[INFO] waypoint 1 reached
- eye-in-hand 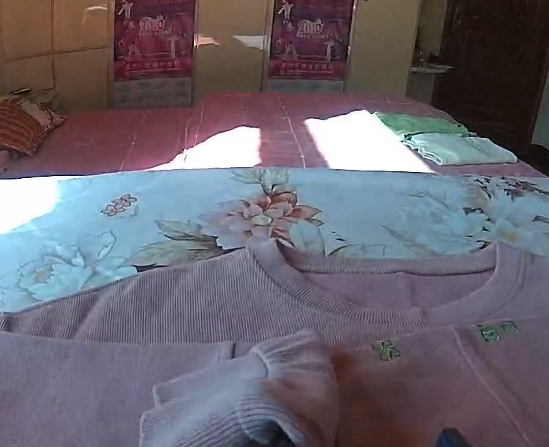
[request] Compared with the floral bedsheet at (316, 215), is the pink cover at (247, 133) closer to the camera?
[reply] No
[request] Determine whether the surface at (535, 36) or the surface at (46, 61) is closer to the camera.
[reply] The surface at (46, 61)
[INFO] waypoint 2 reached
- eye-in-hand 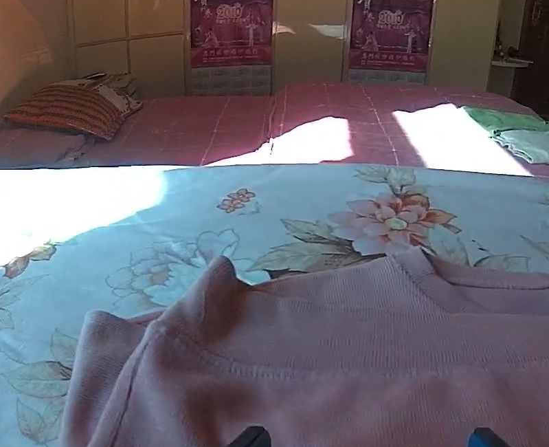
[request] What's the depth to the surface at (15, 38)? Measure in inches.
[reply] 66.2 inches
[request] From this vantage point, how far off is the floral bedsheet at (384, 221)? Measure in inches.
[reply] 14.9 inches
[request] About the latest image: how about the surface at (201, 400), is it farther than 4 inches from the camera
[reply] Yes
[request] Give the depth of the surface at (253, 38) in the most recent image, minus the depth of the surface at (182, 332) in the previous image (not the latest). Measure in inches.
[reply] 81.9 inches
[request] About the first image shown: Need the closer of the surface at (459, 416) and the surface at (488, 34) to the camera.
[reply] The surface at (459, 416)
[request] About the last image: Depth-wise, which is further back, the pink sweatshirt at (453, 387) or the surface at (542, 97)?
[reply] The surface at (542, 97)
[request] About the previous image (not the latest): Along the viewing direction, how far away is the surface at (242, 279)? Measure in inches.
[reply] 12.7 inches
